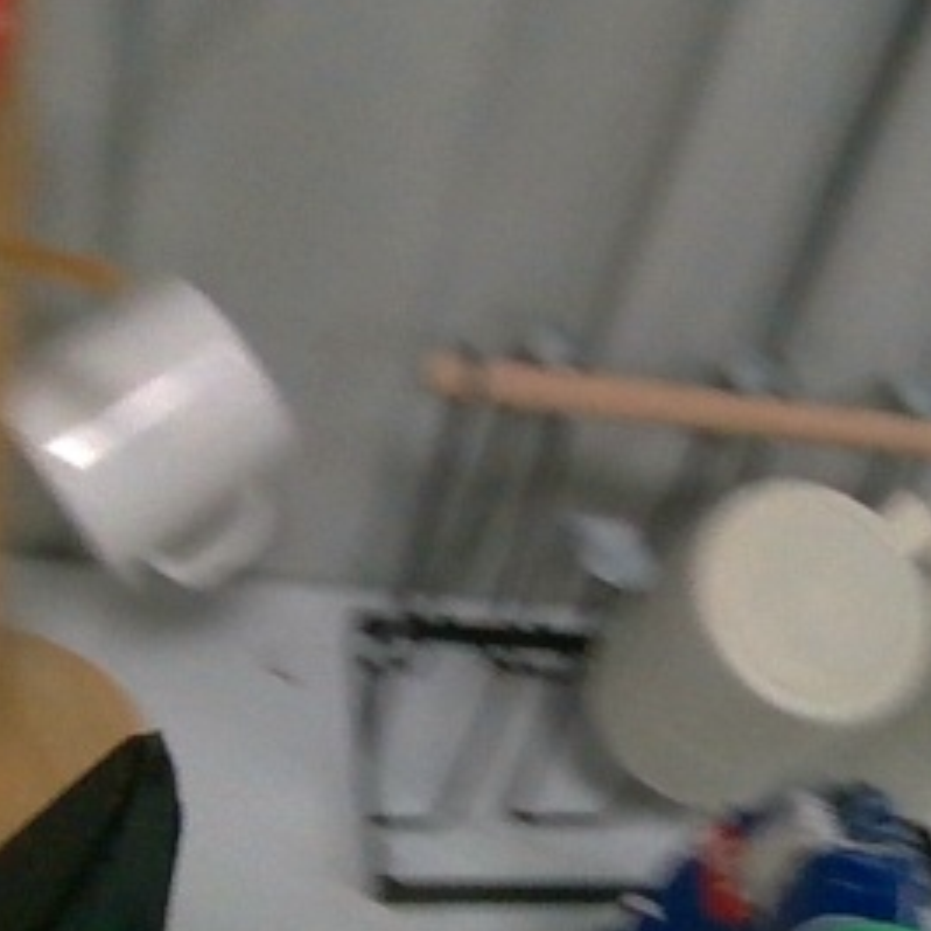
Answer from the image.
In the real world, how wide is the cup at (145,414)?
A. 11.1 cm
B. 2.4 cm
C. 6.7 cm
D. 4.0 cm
C.

